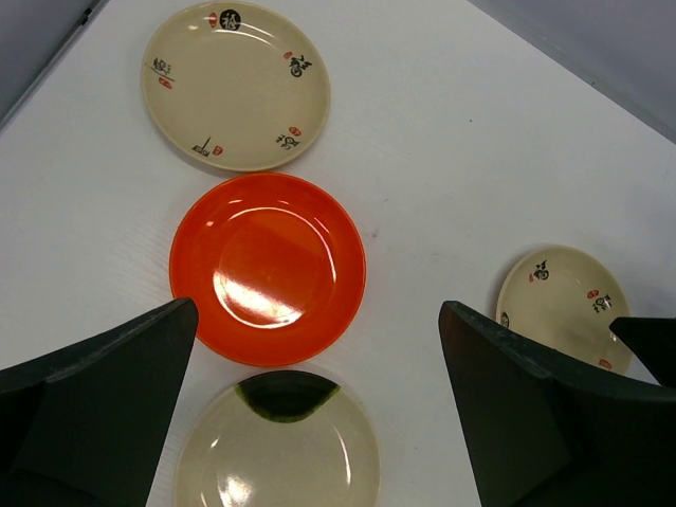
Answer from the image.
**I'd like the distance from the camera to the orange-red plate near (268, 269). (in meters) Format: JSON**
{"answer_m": 0.332}

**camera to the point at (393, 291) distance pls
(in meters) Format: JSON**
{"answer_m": 0.358}

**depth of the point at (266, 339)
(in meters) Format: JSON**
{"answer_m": 0.318}

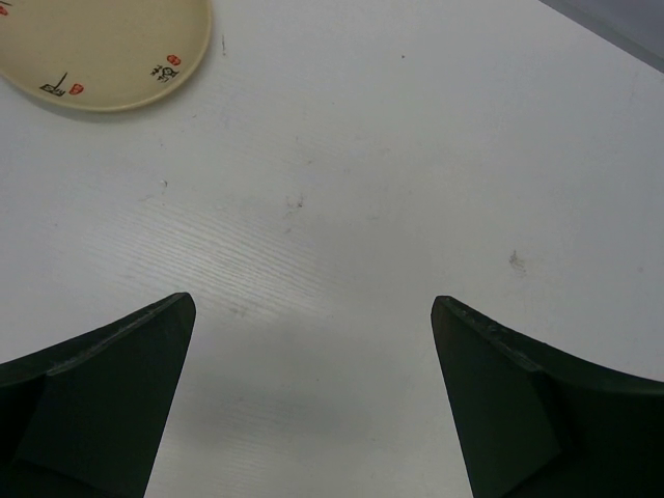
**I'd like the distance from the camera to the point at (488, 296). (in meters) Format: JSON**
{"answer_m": 0.334}

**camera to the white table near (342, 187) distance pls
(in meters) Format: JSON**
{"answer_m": 0.313}

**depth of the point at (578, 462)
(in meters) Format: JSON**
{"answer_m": 0.065}

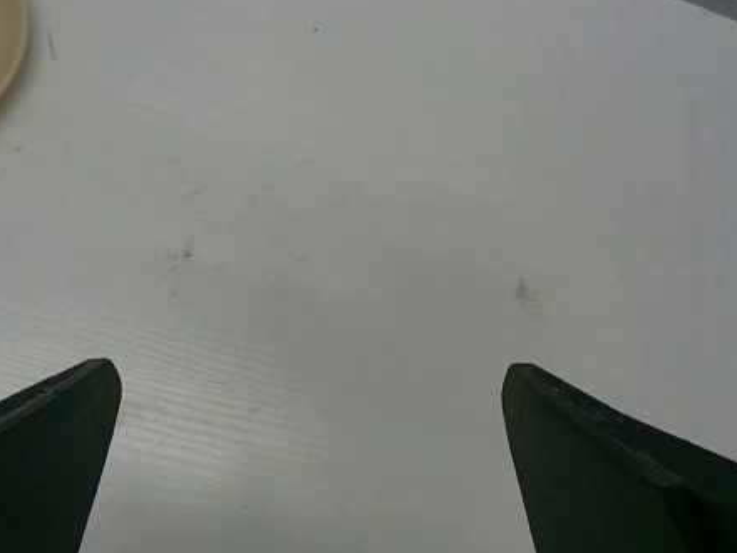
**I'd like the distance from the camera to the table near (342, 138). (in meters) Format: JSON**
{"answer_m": 0.377}

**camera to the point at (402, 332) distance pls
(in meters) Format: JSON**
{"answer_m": 0.354}

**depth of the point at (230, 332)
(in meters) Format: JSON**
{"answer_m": 0.326}

